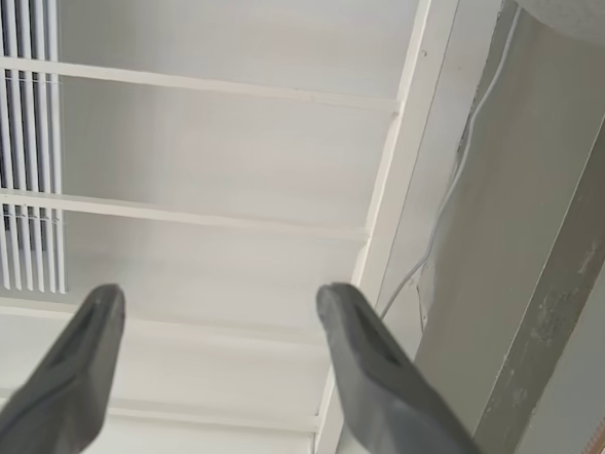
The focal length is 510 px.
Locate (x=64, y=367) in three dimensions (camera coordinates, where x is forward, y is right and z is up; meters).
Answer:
(0.080, -0.041, -0.024)

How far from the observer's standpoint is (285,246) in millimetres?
925

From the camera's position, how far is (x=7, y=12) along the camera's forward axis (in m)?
0.647

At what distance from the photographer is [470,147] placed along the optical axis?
859mm

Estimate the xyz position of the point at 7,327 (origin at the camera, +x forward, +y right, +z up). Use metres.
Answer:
(0.889, -0.572, -0.195)

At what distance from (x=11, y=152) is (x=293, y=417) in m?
0.700

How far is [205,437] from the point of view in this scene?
93.8 centimetres

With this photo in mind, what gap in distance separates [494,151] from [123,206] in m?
0.559

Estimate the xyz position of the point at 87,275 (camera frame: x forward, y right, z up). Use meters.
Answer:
(0.866, -0.389, -0.088)

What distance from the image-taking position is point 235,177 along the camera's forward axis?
2.807 feet

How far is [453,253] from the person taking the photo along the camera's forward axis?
888 millimetres

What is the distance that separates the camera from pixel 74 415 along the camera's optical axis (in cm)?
7.5

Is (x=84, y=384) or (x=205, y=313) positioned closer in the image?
(x=84, y=384)

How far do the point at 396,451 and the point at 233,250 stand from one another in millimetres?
837

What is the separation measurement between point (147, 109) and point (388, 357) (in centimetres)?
76.8

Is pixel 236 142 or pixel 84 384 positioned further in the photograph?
pixel 236 142

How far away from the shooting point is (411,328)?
3.252 ft

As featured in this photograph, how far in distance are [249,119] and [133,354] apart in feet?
1.651

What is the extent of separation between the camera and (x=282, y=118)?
836 millimetres

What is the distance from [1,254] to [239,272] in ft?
1.378
